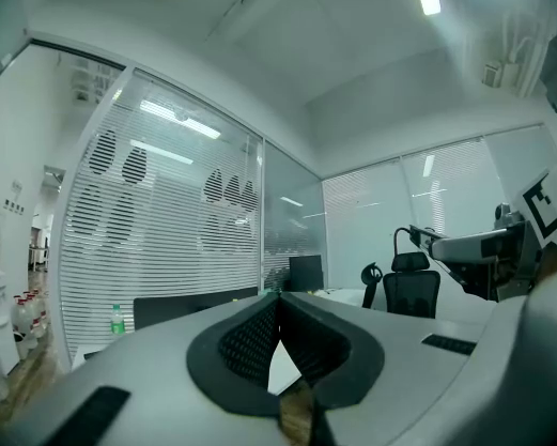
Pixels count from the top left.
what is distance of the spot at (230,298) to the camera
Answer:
Around 94.9 cm.
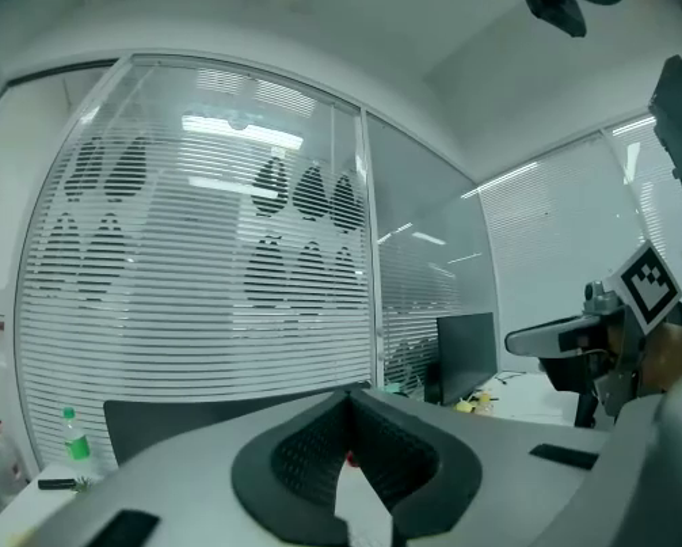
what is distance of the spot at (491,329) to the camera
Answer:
Around 94.5 cm.
